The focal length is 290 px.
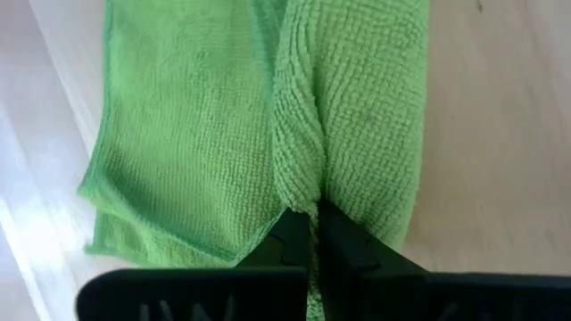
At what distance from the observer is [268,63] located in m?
0.107

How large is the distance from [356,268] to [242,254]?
0.069 meters

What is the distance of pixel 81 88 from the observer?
0.421 ft

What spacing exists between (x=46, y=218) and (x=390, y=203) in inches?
6.78

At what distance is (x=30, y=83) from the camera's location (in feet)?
0.441

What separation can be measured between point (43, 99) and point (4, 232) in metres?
0.088

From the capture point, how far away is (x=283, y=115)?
98 millimetres

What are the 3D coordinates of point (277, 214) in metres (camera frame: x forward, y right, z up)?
(0.112, -0.004, -0.020)

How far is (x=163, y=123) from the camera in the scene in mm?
124

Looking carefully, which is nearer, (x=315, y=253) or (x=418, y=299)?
(x=418, y=299)

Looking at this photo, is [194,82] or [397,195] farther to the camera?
[194,82]

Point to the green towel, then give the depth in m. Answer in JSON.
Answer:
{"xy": [302, 182], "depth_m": 0.096}

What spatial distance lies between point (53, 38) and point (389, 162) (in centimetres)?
15.0

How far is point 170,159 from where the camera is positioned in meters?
0.126

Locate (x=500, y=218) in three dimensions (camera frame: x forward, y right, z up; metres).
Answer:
(0.086, 0.064, -0.017)

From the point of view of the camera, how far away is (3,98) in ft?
0.463

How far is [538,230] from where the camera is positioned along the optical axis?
0.084 m
